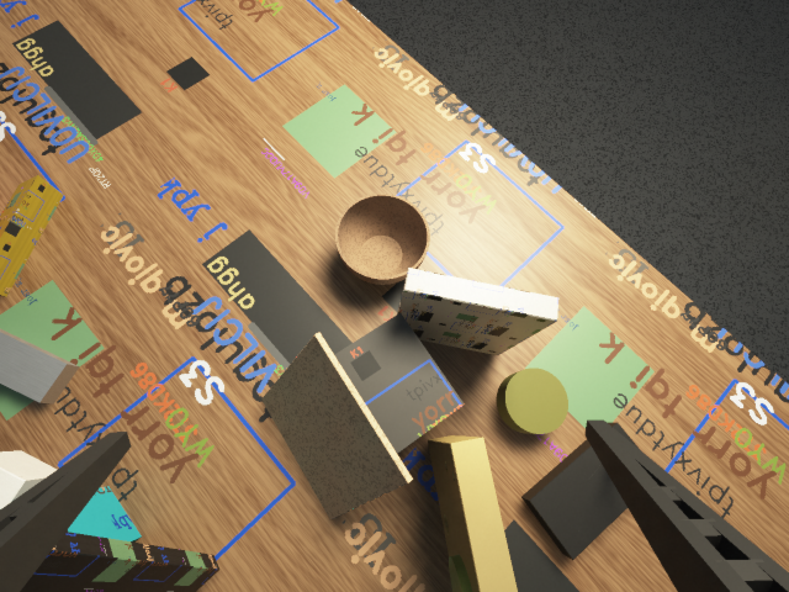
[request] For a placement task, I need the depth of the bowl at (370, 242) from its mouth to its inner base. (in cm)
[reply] 4
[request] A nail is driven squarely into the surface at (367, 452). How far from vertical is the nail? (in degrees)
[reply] 54
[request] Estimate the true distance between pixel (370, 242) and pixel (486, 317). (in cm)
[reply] 16
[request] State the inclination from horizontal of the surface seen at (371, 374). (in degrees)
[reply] 0
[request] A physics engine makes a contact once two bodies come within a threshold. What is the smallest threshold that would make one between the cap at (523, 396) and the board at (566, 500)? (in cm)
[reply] 3
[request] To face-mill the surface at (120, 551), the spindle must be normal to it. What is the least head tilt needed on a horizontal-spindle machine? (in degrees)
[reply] 1
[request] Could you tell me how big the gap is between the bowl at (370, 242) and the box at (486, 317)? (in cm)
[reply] 2
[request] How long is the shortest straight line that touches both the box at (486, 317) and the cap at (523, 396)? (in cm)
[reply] 2
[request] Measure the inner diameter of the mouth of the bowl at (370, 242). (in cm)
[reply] 8
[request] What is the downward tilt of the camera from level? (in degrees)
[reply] 72
